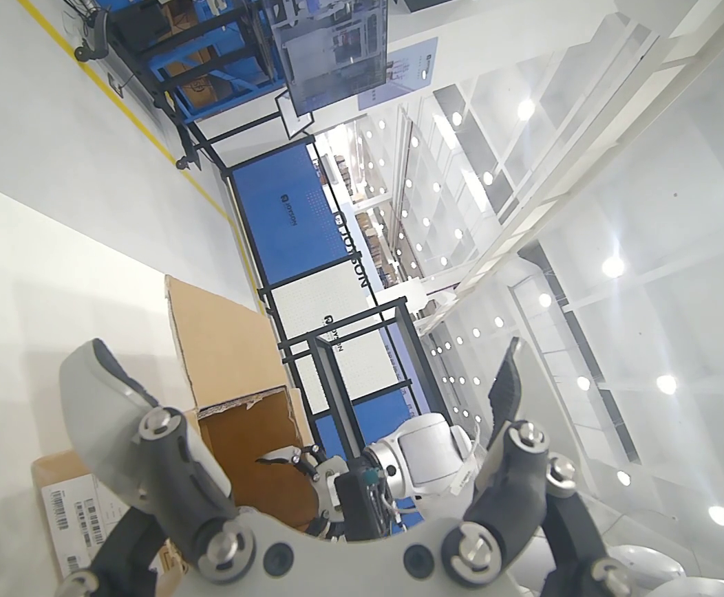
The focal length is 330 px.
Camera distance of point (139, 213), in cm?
About 182.9 cm
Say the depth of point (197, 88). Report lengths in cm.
About 297.2 cm
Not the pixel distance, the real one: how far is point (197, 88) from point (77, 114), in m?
About 1.702 m
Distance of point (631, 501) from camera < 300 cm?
No
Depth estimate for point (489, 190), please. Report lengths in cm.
About 527.3 cm
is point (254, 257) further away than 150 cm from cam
Yes
